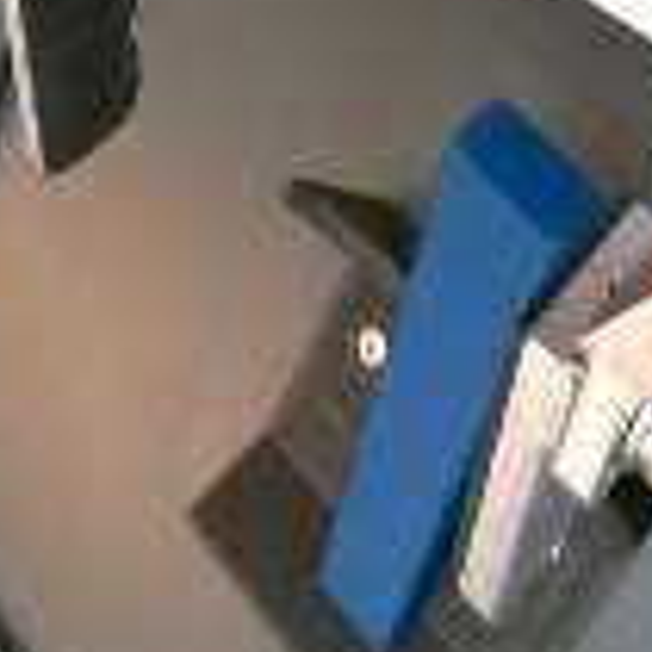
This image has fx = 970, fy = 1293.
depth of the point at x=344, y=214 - 29.0 cm
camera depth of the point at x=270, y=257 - 36.9 cm
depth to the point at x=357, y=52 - 35.4 cm
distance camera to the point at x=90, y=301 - 40.5 cm
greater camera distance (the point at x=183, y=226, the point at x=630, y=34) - the point at x=183, y=226
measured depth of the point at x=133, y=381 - 39.6 cm
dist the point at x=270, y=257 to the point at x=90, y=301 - 8.7 cm
